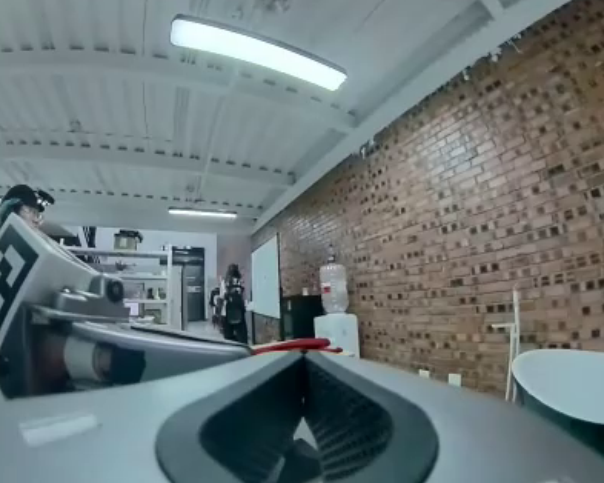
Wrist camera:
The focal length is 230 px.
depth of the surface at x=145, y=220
Roughly 4.15 m.
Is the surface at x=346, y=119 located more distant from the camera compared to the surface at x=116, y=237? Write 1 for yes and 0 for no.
0
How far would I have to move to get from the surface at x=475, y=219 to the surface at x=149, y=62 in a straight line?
Roughly 2.56 m.
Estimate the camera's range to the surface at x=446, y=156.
Roughly 1.37 m.
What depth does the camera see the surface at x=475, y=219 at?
Roughly 1.20 m.
